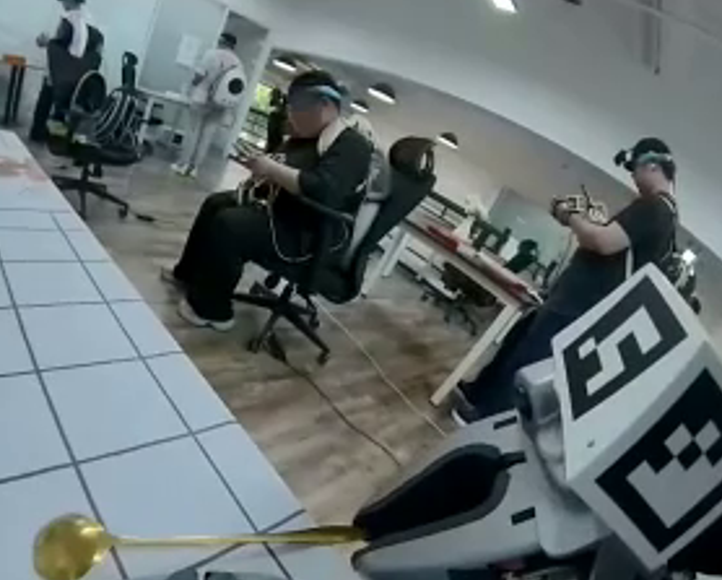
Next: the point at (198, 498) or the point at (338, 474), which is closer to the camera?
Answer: point at (198, 498)
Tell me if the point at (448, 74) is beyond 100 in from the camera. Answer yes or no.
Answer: Yes
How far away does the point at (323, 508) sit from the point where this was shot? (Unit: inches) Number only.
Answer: 46.1
